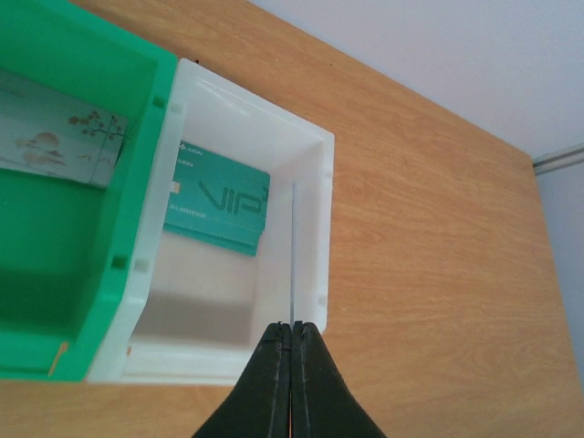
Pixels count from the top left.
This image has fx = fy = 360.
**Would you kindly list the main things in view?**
Green bin, white bin, two cards, brown tabletop, black gripper

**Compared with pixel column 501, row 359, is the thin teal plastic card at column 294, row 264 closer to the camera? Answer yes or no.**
Yes

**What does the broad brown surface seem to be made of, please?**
It seems to be made of wood.

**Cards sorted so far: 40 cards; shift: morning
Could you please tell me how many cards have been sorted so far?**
40 cards

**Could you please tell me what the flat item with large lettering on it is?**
A VIP card

